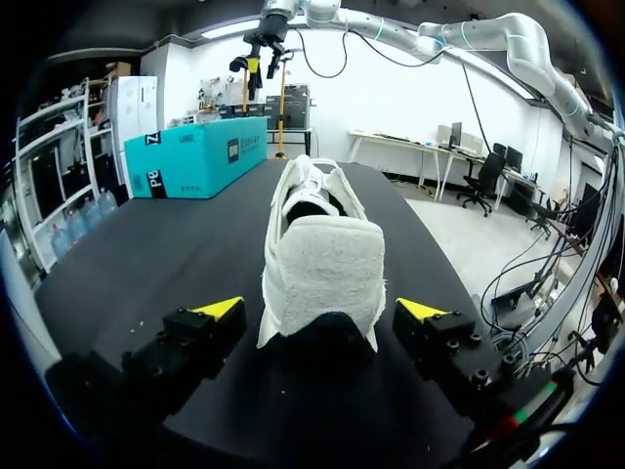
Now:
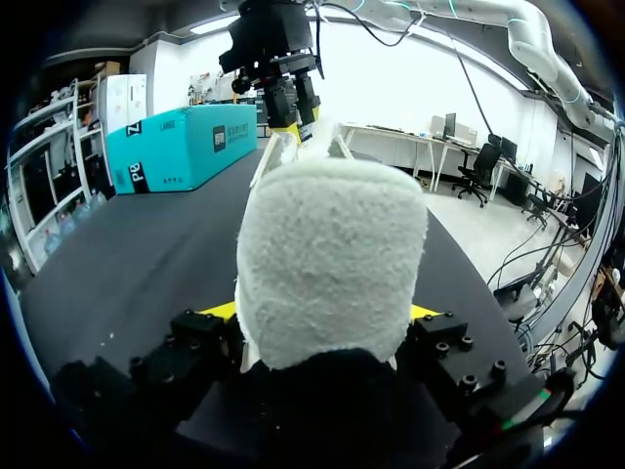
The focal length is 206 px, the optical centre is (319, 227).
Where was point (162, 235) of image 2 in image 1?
[185, 239]
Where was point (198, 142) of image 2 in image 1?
[215, 154]
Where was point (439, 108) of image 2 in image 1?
[445, 118]
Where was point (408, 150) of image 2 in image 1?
[414, 159]
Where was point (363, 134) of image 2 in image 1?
[370, 142]
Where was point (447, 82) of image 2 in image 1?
[454, 91]
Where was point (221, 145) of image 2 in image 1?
[234, 156]
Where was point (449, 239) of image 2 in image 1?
[437, 250]
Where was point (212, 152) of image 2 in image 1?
[227, 164]
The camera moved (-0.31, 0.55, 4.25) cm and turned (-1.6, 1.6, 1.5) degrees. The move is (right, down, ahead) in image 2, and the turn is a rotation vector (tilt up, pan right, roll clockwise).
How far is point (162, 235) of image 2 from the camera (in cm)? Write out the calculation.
In image 1: (185, 239)
Lens distortion: too large to triangulate
Depth ~ 20.3 cm
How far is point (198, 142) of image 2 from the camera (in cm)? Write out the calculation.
In image 1: (215, 154)
Lens distortion: too large to triangulate
Depth ~ 31.2 cm
